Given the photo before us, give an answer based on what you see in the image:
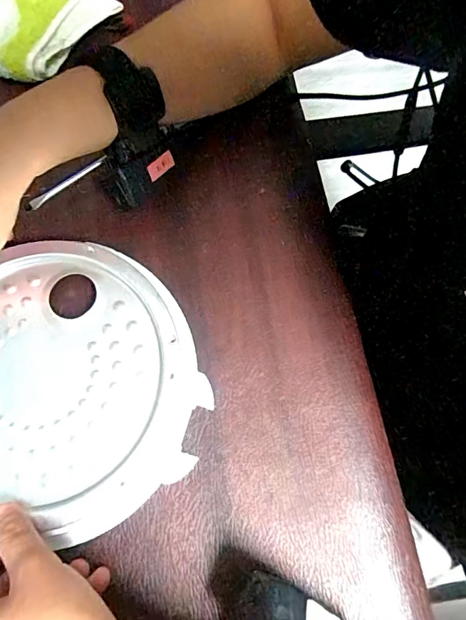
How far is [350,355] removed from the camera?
321 mm

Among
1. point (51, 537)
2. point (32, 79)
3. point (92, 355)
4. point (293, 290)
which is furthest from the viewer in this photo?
point (32, 79)

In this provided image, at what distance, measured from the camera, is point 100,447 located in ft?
0.920

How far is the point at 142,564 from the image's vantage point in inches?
10.91

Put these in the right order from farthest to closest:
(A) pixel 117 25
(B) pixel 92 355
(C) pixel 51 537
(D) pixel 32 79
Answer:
1. (A) pixel 117 25
2. (D) pixel 32 79
3. (B) pixel 92 355
4. (C) pixel 51 537

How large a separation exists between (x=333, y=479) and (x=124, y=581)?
0.455 ft

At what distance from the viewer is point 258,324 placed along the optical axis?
32.6 cm

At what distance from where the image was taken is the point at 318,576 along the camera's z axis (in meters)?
0.282

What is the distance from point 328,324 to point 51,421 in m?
0.196

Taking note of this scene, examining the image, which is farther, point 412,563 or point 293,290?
point 293,290

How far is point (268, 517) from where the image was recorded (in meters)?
0.289

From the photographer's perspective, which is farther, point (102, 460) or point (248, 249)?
point (248, 249)

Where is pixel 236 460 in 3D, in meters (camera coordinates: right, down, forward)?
(0.001, 0.094, 0.297)

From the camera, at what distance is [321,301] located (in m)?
0.334

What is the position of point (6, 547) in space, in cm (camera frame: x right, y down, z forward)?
(-11.6, 12.0, 23.1)

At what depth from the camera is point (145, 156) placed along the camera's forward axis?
316 millimetres

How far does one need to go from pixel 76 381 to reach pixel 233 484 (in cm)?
11.9

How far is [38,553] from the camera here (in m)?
0.223

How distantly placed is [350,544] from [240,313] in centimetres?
15.6

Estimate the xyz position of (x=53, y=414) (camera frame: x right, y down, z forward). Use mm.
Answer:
(-116, 66, 288)

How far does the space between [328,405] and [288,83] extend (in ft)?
0.835

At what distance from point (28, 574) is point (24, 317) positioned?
0.161 metres

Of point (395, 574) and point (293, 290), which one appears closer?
point (395, 574)
